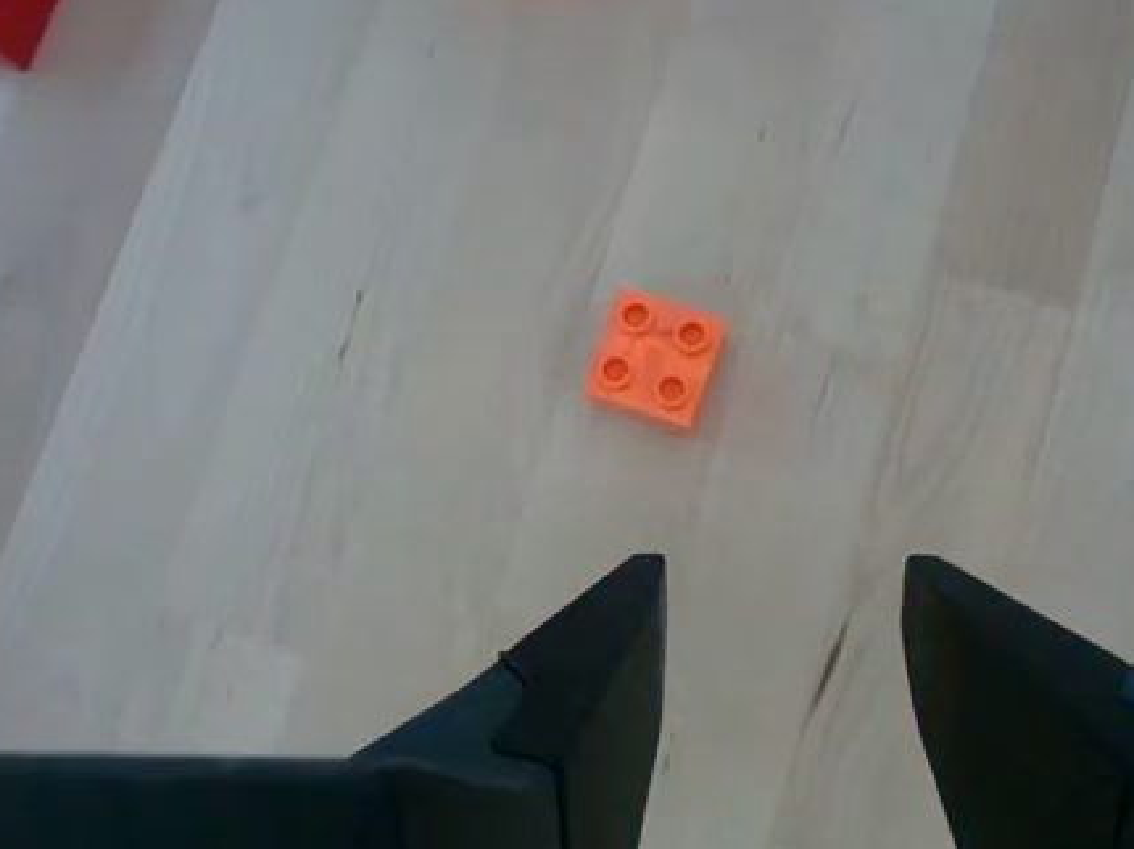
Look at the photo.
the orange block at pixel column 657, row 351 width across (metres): 0.031
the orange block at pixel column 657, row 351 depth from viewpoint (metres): 0.235
